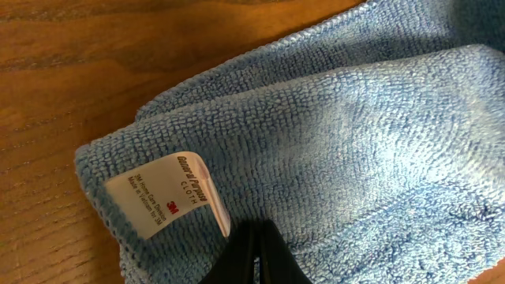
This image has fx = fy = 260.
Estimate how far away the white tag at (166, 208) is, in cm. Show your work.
True span ≈ 2.8 cm
Edge pixels: (132, 223), (215, 188)
Span in pixels = √((215 - 132)² + (223 - 188)²) = 90 px
Depth = focal length × true span / span in pixels = 260 × 2.8 / 90 = 8.1 cm
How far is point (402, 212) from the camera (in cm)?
10.3
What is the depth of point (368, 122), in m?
0.092
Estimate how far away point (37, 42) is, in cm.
8.2
